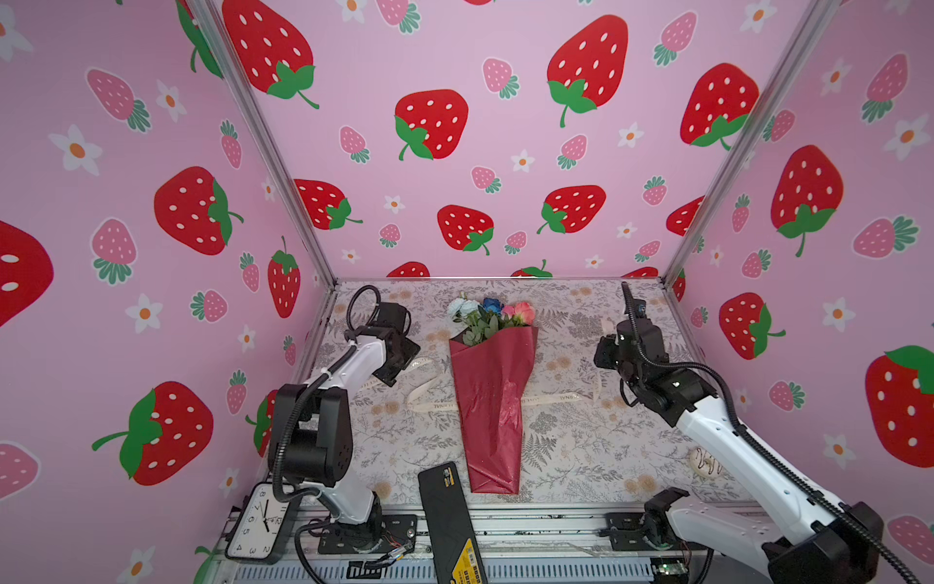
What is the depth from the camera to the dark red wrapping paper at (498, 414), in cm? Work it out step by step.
Edges: (493, 334), (504, 495)
Real span ~ 40.0 cm
Span in the image = sqrt((504 - 493)**2 + (495 - 334)**2) = 161 px
Focal length ~ 360 px
Depth = focal length * real span / span in the image = 360 * 40.0 / 161 = 89.4 cm
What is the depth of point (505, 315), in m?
1.09
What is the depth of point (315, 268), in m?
1.20
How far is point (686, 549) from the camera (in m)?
0.73
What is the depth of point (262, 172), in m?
0.93
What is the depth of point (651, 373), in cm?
57.5
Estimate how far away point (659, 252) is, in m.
1.20
